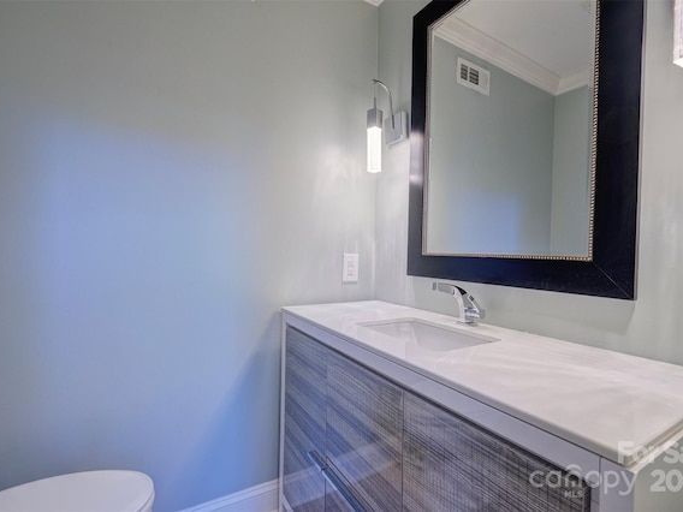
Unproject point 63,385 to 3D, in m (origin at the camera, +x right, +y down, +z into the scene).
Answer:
(-0.89, 0.42, 1.17)

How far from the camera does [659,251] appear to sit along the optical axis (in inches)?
30.0

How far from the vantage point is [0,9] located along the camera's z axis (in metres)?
1.08

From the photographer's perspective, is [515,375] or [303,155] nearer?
[515,375]

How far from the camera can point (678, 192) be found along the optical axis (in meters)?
0.74

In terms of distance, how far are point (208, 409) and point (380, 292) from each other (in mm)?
879

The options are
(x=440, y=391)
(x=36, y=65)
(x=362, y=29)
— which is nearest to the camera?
(x=440, y=391)

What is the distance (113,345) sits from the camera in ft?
4.04

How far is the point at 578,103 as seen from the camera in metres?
0.91

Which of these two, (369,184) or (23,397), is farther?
(369,184)

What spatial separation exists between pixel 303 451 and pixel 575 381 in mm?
947

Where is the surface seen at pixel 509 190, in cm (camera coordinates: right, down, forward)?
(55, -21, 111)

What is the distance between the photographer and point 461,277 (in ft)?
4.08

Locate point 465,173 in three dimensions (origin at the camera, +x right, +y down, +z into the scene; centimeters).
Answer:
(47, -31, 129)

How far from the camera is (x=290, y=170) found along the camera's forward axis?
1.52 metres

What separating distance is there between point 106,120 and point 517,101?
4.46 feet

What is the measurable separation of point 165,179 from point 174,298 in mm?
435

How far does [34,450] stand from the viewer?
1146 mm

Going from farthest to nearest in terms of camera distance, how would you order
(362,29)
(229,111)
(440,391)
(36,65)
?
(362,29) > (229,111) > (36,65) > (440,391)

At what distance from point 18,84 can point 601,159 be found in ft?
5.48

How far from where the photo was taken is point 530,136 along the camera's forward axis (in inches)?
41.3

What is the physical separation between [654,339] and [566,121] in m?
0.60

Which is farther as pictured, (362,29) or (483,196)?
(362,29)
